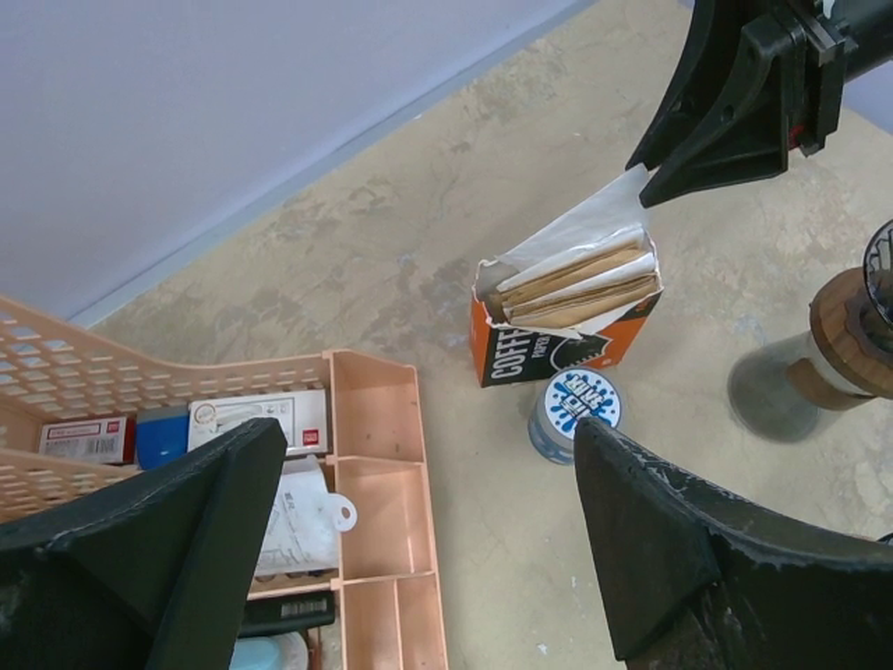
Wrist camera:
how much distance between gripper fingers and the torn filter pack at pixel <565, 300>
27.5 cm

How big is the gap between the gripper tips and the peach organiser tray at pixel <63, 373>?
35.2 cm

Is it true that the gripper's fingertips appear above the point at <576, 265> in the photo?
no

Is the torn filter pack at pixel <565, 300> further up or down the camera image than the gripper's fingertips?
up

